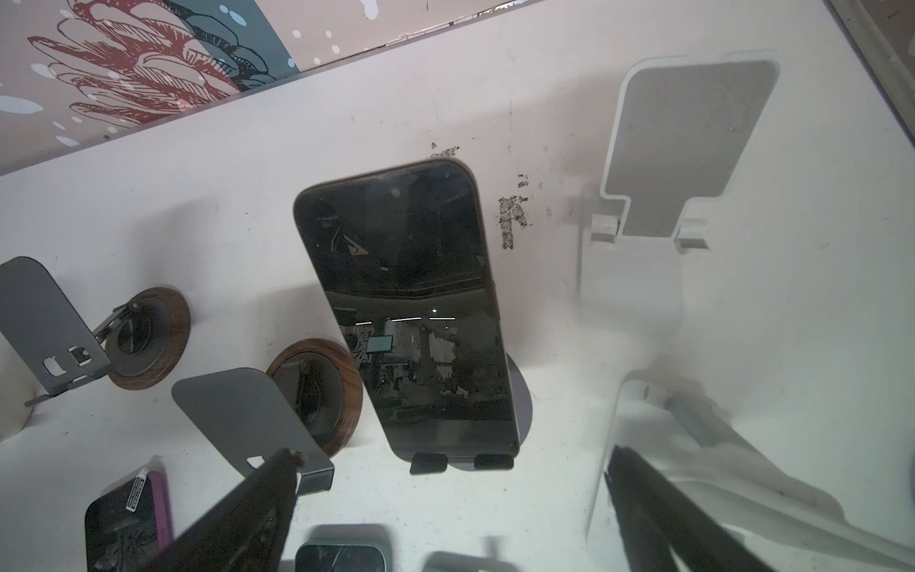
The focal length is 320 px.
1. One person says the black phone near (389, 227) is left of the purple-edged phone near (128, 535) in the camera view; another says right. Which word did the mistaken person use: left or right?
left
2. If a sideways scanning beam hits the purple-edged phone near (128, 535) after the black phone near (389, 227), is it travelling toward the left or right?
left
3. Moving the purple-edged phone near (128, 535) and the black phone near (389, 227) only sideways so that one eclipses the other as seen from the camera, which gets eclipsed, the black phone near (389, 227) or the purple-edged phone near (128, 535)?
the purple-edged phone
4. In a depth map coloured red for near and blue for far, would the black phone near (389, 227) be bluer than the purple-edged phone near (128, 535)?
no
